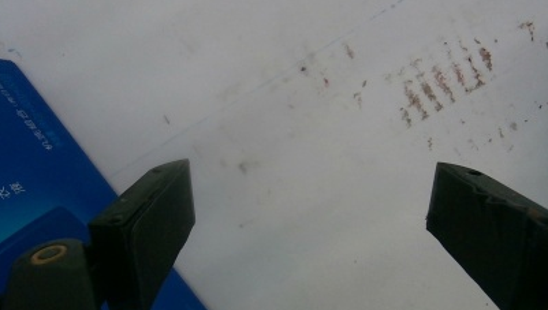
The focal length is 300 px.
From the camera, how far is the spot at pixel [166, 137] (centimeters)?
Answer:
19.5 centimeters
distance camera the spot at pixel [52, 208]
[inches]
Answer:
5.7 inches
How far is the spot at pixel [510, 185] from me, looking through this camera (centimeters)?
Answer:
21.8 centimeters
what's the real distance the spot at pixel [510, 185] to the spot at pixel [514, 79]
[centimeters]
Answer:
7.8 centimeters
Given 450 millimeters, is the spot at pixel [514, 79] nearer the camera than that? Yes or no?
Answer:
Yes
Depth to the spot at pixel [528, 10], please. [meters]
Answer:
0.192 meters
